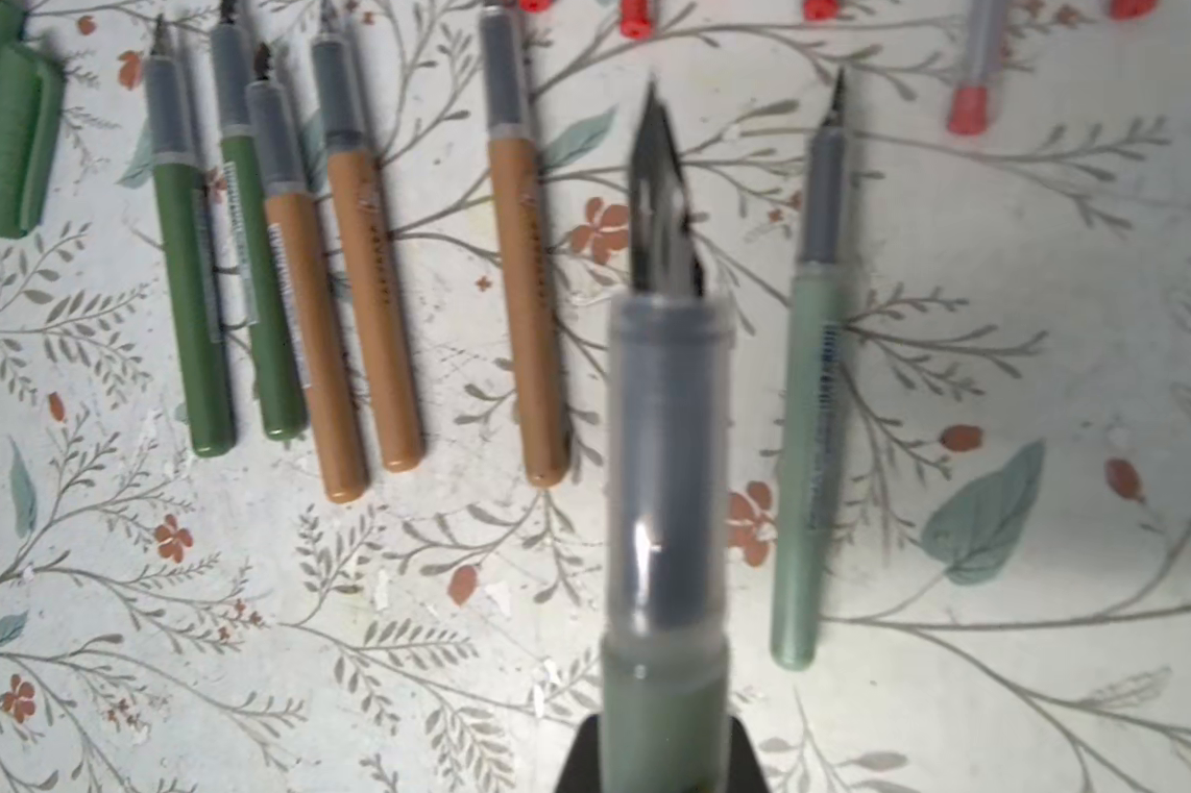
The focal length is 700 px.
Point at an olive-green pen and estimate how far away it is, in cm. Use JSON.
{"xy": [177, 178], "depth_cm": 20.5}
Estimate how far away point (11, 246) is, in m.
0.24
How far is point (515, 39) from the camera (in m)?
0.17
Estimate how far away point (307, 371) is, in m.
0.19
